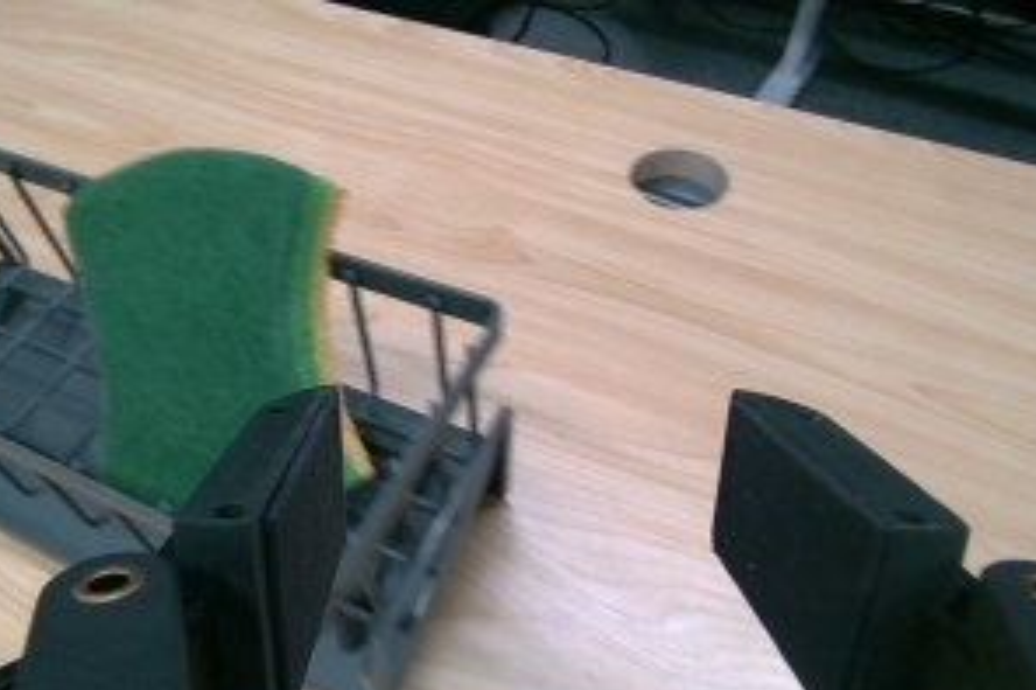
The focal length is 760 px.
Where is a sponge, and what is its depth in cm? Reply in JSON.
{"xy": [194, 316], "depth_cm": 19.9}
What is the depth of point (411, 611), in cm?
22.9
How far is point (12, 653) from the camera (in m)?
0.258
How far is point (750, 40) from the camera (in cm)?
160.3
